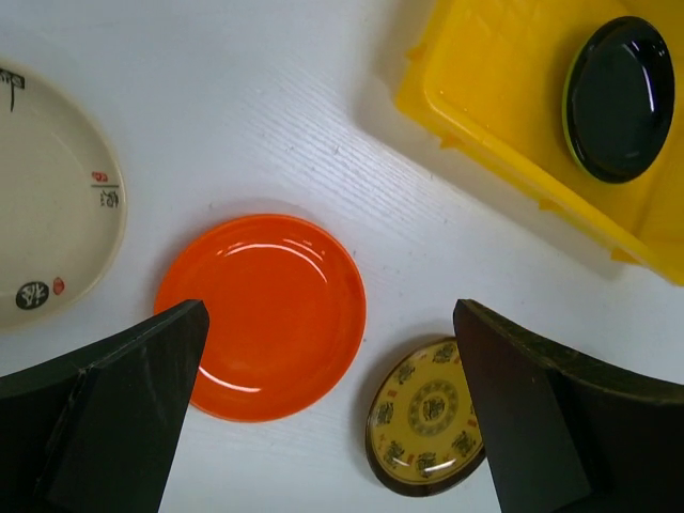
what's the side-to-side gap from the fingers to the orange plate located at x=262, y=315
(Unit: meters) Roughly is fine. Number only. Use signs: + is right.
-0.05

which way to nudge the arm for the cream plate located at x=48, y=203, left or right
left

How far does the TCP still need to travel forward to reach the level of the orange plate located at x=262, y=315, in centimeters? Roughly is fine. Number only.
8

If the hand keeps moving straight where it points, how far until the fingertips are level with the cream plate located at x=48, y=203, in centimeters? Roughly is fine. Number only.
10

